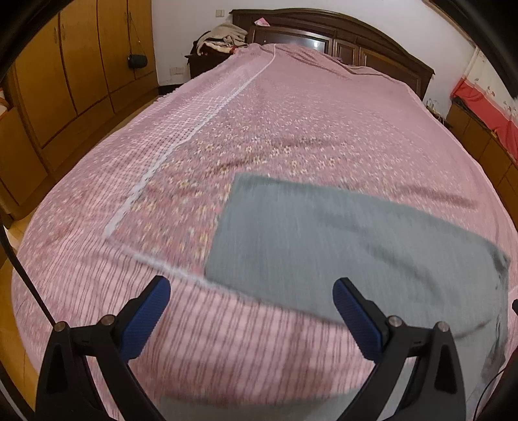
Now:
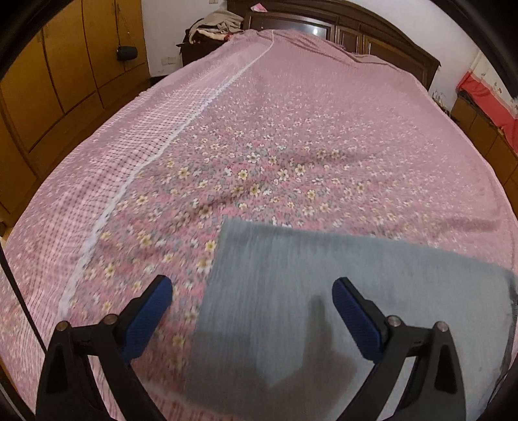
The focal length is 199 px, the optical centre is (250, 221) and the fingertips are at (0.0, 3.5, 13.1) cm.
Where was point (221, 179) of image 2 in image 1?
[235, 151]
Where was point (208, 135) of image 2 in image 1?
[223, 128]
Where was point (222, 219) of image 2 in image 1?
[235, 174]
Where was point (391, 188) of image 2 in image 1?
[358, 164]
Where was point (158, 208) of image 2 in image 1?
[191, 168]
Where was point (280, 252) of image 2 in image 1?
[273, 192]
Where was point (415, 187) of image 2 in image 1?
[380, 165]
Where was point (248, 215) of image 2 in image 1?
[252, 171]
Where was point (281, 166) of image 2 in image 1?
[274, 146]
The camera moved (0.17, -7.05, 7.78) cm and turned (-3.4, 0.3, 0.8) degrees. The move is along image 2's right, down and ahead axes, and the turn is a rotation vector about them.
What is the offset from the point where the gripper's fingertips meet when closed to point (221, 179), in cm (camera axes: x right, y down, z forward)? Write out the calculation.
In image 1: (235, 151)
Lens distortion: too large to triangulate
Depth by eye ≈ 17.4 cm
Right of the camera = (x - centre x) * depth / focal length = (221 - 250) * 17.4 / 199 = -2.5 cm
Down from the camera = (y - centre y) * depth / focal length = (179 - 221) * 17.4 / 199 = -3.7 cm
From the fingertips = (right, down, depth) - fingertips = (-2.5, -3.7, 17.4) - (0.0, 3.5, 13.1) = (-2.5, -7.2, 4.3) cm
Is that point where the fingertips would close? no
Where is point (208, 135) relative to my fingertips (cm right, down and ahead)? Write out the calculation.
In image 1: (223, 128)
Lens distortion: too large to triangulate
Depth by eye ≈ 21.7 cm
Right of the camera ≈ -5.0 cm
Down from the camera ≈ -10.3 cm
From the fingertips = (right, down, depth) - fingertips = (-5.0, -10.3, 21.7) - (0.0, 3.5, 13.1) = (-5.0, -13.8, 8.6) cm
Is that point where the fingertips would close? no
